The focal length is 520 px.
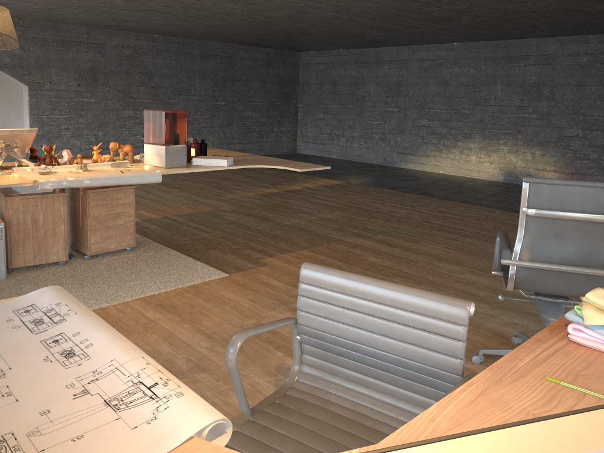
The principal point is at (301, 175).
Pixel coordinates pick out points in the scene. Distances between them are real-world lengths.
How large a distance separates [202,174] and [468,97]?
5.30 metres

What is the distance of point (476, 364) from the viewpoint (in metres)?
2.68

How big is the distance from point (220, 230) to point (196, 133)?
670 centimetres

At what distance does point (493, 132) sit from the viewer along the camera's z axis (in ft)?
32.1

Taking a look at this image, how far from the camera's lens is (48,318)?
133 cm

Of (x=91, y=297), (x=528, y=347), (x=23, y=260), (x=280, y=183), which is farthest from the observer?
(x=280, y=183)

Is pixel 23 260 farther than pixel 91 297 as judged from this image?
Yes

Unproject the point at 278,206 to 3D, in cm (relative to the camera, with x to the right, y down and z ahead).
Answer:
(-30, 37, 646)

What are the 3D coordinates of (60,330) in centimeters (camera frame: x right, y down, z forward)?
(-59, 38, 127)

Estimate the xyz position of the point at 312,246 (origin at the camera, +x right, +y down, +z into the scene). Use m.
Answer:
(0.10, 0.64, 4.73)

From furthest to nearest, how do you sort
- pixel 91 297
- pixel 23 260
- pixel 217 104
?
pixel 217 104 > pixel 23 260 > pixel 91 297

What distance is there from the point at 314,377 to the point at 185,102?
33.8 feet

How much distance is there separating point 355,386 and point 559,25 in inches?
302

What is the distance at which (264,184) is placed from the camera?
8001 millimetres

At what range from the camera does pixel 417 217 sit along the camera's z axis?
610 centimetres

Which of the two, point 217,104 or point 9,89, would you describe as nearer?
point 9,89

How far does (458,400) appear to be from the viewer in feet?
3.40

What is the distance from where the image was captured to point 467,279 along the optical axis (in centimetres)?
398

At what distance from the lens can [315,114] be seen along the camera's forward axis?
43.1 feet

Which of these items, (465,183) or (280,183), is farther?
(465,183)

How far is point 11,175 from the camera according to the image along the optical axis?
3.56m

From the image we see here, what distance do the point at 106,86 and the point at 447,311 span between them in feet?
32.5

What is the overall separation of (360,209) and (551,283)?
4.16m
